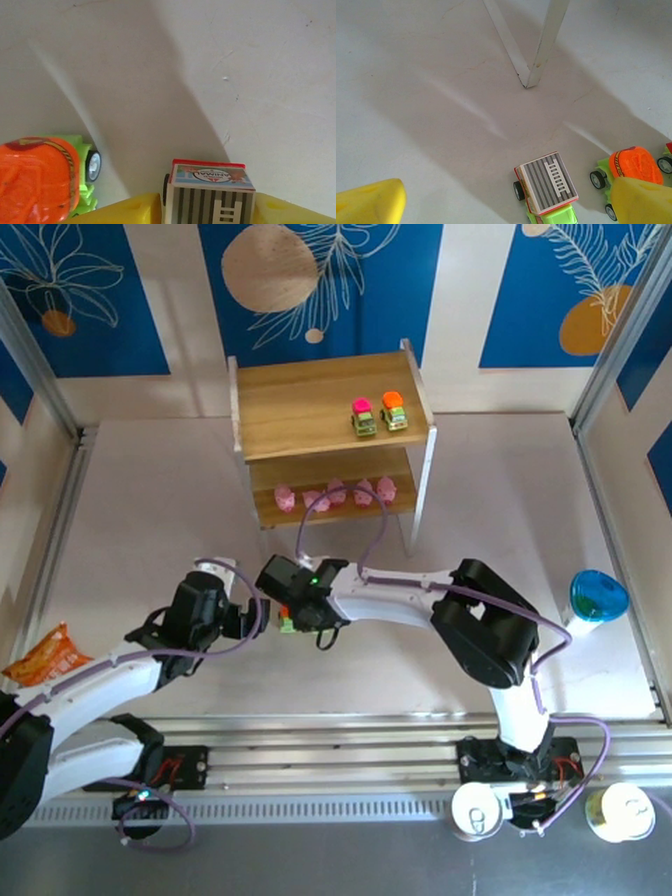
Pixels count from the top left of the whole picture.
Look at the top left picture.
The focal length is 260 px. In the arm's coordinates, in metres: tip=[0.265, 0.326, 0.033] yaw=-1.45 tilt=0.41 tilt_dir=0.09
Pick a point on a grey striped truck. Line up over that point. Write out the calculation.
Grey striped truck: at (209, 209)
Going straight down, the gripper lands at: (204, 205)
Gap right in the picture ≈ 0.001 m
Gap up in the picture ≈ 0.006 m
Picture right, in the arm's axes = (cos(yaw), sin(yaw)) = (cos(-1.45), sin(-1.45)) = (0.121, -0.993)
Picture up, in the arm's axes = (-sin(yaw), cos(yaw)) = (0.993, 0.121)
Move = gap right × picture right + gap up × picture up = 0.001 × (0.121, -0.993) + 0.006 × (0.993, 0.121) = (0.006, 0.000) m
Goal = tip + move = (0.265, 0.326) + (0.006, 0.000) = (0.271, 0.326) m
Length of the move = √(0.006² + 0.000²) = 0.006 m
Lined up before the move (within 0.02 m)? 0.006 < 0.02, so yes
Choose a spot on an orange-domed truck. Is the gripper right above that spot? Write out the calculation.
Orange-domed truck: at (35, 186)
Going straight down, the gripper lands at: (204, 205)
Gap right in the picture ≈ -0.051 m
Gap up in the picture ≈ 0.013 m
Picture right, in the arm's axes = (cos(yaw), sin(yaw)) = (cos(-1.45), sin(-1.45)) = (0.121, -0.993)
Picture up, in the arm's axes = (-sin(yaw), cos(yaw)) = (0.993, 0.121)
Move = gap right × picture right + gap up × picture up = -0.051 × (0.121, -0.993) + 0.013 × (0.993, 0.121) = (0.007, 0.052) m
Goal = tip + move = (0.265, 0.326) + (0.007, 0.052) = (0.272, 0.378) m
Length of the move = √(0.007² + 0.052²) = 0.052 m
Lined up (within 0.02 m)? 0.052 ≥ 0.02, so no
